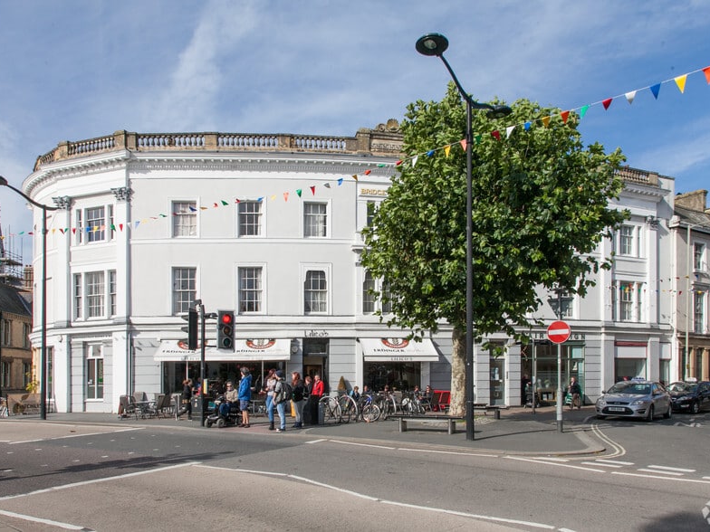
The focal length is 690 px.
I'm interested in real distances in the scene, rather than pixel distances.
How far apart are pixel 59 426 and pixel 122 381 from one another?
547cm

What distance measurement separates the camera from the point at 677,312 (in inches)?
1442

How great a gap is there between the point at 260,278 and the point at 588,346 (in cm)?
1589

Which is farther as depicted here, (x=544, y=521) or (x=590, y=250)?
(x=590, y=250)

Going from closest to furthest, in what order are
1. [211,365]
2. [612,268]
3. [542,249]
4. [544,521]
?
[544,521], [542,249], [211,365], [612,268]

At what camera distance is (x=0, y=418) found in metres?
26.0

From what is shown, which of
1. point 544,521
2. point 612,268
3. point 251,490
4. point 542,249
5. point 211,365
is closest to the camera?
point 544,521

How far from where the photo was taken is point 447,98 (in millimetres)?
19831

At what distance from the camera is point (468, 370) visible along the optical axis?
16.1m

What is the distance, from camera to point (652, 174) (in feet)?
117

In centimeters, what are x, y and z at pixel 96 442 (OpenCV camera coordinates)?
(-609, 417, 1625)

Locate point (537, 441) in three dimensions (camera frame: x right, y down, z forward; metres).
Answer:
(4.24, 4.07, 16.22)

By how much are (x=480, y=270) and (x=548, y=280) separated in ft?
6.57

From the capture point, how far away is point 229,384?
21.9 m

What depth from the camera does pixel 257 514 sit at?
8348mm

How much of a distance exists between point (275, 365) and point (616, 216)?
48.7 feet

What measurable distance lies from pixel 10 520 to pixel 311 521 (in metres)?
3.55

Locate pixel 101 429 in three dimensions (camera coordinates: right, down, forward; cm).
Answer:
(-750, 484, 2045)

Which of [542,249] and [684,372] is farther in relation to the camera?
[684,372]

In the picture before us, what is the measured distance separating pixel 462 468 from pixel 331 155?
1887 cm

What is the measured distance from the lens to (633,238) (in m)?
35.1

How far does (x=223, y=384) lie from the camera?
2741 centimetres

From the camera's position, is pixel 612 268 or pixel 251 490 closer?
pixel 251 490
